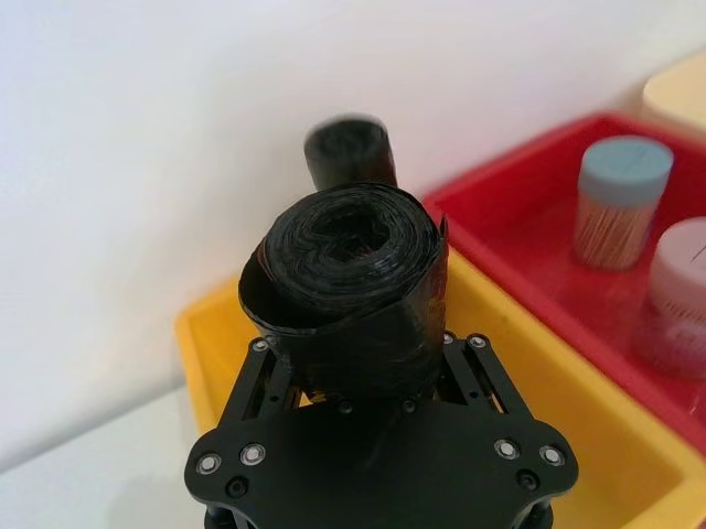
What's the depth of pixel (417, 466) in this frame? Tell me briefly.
10.1 cm, roughly.
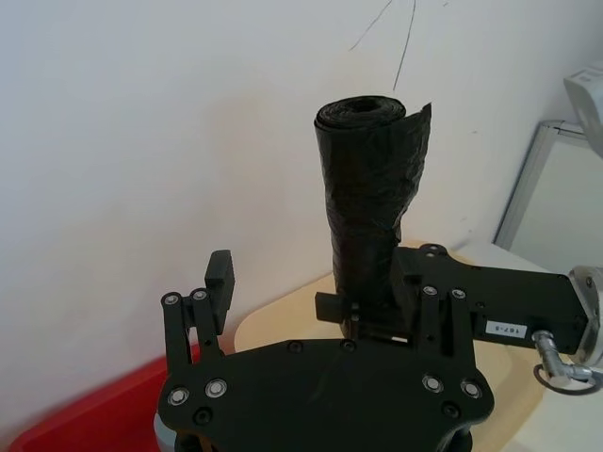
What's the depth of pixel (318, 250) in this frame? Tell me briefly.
46.0 cm, roughly.
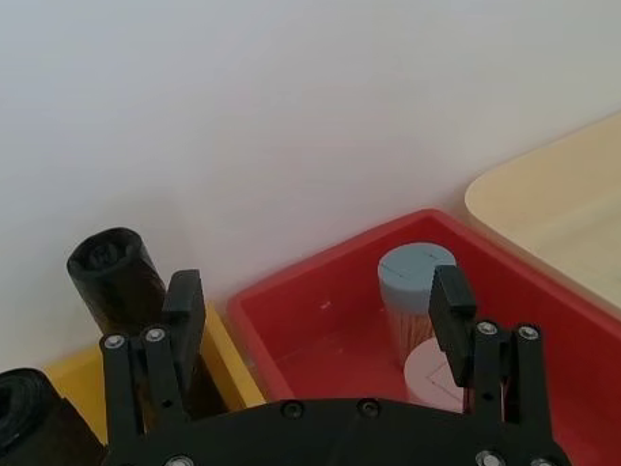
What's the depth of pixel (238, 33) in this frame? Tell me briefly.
32.6 cm, roughly.
